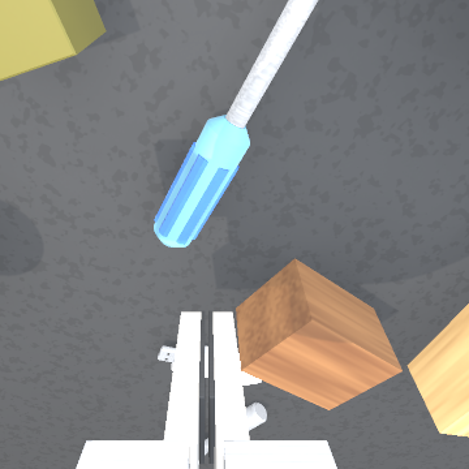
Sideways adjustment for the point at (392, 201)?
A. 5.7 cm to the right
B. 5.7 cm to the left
A
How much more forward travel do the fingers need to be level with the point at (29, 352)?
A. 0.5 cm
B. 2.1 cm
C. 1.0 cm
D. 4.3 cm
D
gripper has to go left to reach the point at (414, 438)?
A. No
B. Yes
A
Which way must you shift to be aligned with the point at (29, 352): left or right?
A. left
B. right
A
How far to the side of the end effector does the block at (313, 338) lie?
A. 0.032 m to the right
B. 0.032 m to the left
A
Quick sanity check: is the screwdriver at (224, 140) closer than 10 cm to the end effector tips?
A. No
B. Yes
B
